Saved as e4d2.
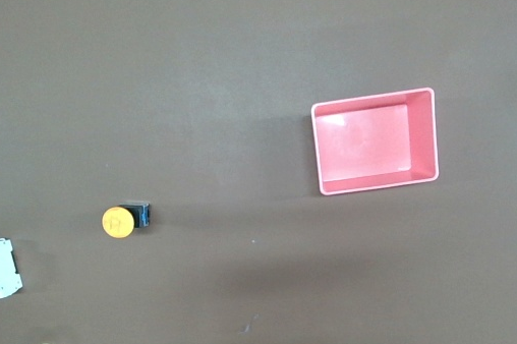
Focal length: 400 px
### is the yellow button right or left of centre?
left

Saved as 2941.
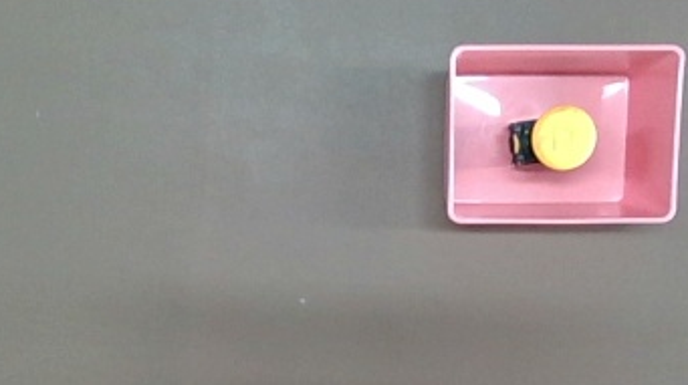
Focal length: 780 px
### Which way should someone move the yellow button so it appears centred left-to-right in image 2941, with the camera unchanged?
left

